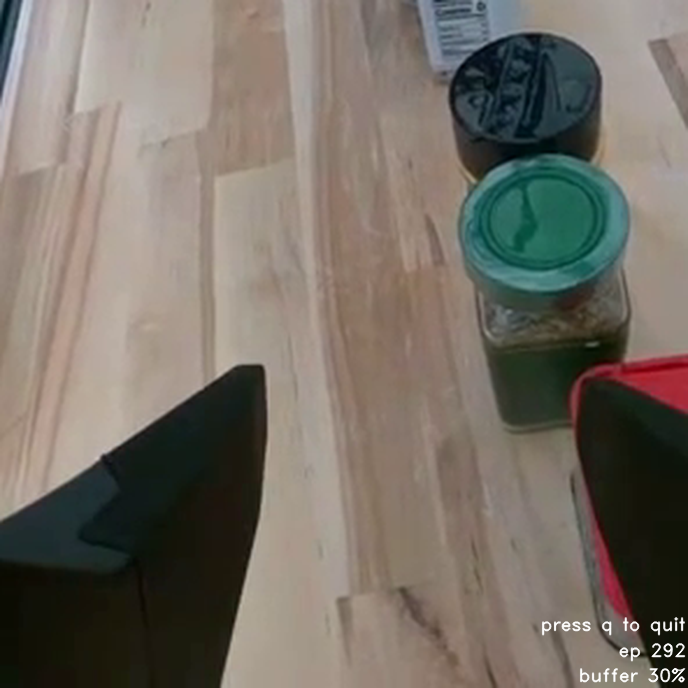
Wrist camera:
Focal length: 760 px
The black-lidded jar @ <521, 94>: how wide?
0.043 meters

